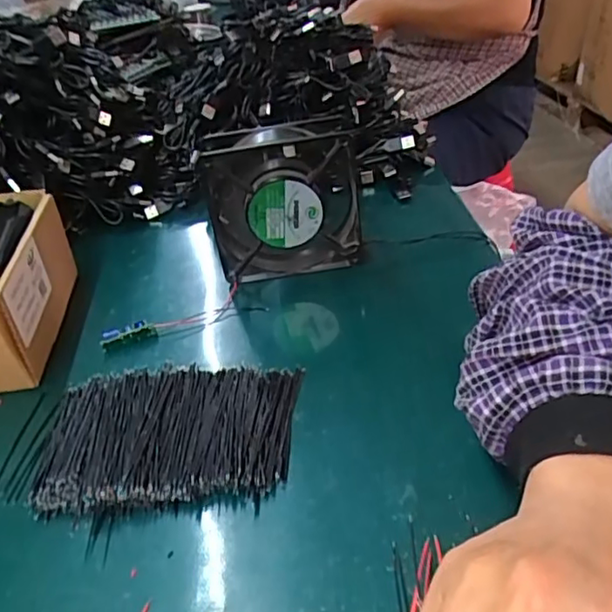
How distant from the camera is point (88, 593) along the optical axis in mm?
307

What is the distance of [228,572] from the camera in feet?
0.995

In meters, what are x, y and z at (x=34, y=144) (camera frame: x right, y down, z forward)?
(-0.254, -0.151, 0.555)

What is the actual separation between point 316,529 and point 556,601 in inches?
6.24

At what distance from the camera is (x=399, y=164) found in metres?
0.605

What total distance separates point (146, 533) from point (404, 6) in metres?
0.989

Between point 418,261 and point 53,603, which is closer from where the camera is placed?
point 53,603

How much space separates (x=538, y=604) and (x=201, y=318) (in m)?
0.346

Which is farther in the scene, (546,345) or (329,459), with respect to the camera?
(329,459)

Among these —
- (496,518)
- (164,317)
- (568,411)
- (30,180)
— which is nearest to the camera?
(568,411)

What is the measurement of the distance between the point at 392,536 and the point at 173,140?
0.503m

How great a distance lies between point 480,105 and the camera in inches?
42.34

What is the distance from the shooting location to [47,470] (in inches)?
14.10

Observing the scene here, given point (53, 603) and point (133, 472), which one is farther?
point (133, 472)

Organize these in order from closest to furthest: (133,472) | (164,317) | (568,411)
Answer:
1. (568,411)
2. (133,472)
3. (164,317)

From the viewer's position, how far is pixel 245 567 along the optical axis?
0.305 meters

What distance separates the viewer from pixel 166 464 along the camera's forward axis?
0.349m

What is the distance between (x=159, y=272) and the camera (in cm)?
54.6

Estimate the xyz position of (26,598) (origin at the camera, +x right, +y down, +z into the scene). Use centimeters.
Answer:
(-14.5, 15.2, 30.9)

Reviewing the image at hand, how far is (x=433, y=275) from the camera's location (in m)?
0.521

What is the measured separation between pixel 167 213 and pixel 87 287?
0.425 ft

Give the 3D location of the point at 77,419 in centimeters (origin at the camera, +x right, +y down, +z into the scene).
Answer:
(-15.0, 7.4, 38.9)

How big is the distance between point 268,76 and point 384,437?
39.9 centimetres
